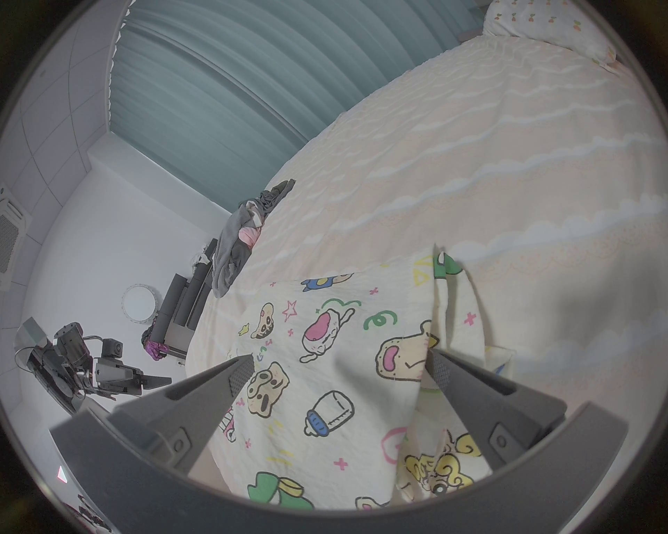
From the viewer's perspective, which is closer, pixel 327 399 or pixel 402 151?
pixel 327 399

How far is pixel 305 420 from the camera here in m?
0.090

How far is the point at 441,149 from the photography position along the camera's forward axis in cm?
17.4

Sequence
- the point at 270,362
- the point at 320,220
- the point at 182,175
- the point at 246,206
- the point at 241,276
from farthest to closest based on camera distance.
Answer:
the point at 182,175 > the point at 246,206 > the point at 241,276 > the point at 320,220 > the point at 270,362

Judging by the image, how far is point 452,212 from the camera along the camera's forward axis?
134mm

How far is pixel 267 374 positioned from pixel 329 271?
0.130 meters

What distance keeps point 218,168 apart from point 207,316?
180.2cm

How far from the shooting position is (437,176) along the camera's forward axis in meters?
0.162

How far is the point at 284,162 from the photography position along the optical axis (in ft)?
4.922

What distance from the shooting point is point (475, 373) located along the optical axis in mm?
53

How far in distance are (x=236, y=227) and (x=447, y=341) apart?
70.2 cm

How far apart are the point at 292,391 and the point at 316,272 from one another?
15.0cm

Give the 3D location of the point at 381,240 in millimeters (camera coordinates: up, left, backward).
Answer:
(28, -49, -180)

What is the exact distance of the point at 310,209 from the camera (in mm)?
362

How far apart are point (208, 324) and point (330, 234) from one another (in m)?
0.627

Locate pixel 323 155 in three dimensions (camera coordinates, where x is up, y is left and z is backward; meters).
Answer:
(0.374, 0.033, -0.544)

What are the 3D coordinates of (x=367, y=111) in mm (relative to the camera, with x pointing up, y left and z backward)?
(550, -119, -505)

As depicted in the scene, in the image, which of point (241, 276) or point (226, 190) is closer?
point (241, 276)

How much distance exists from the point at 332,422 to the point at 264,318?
0.153 m

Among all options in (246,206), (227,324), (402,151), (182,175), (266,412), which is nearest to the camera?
(266,412)

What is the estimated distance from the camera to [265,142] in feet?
4.377

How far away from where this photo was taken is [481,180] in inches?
4.82

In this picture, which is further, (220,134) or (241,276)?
(220,134)
